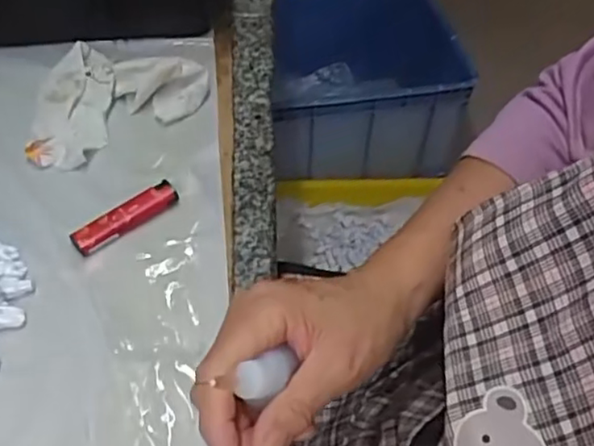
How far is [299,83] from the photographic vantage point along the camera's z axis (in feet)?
5.650

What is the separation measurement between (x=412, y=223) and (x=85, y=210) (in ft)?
0.730

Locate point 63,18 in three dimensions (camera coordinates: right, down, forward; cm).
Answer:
(-20.3, -17.7, 54.7)

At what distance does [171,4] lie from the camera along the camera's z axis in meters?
0.568

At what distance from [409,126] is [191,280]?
3.359 ft

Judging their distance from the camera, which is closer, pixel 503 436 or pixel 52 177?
pixel 503 436

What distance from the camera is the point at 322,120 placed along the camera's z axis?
128.2cm

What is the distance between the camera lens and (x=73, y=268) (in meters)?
0.406

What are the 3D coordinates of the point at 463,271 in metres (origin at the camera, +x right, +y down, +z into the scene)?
(0.075, 0.022, 0.287)

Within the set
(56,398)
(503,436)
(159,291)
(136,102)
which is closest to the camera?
(503,436)

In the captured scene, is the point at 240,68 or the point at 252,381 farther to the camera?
the point at 240,68

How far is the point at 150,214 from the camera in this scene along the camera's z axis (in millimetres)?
428

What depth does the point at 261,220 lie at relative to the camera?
1.460ft

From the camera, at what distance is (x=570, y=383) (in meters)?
0.239

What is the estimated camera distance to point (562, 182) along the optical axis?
0.268 meters

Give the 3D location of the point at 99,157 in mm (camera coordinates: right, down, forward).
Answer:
(-146, -48, 464)

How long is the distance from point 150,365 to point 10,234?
14.0 centimetres

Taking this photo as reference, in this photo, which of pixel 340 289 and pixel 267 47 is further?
pixel 267 47

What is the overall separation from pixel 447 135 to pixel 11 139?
1.082m

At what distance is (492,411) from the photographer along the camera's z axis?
0.252m

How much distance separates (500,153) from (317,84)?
1.356 meters

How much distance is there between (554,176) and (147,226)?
25.8 centimetres

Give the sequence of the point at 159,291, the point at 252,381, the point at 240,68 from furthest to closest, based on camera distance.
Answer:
1. the point at 240,68
2. the point at 159,291
3. the point at 252,381
